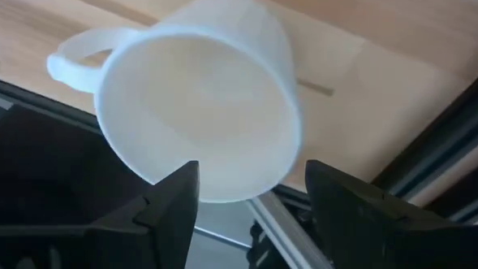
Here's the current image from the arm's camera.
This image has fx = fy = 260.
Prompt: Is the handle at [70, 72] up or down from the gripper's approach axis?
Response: In the gripper's own frame, the vertical direction toward the handle at [70, 72] is up.

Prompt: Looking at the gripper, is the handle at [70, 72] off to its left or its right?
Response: Pretty sure it's left.

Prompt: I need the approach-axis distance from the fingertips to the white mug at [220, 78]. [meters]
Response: Roughly 0.084 m ahead of the tips.

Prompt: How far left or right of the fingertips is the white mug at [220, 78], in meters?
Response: For the white mug at [220, 78]: 0.015 m to the left.

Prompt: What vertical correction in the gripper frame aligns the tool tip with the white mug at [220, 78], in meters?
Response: The up/down offset of the white mug at [220, 78] from the tool axis, in the gripper frame, is 0.021 m up.

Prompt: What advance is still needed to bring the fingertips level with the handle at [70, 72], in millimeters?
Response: 19 mm forward.

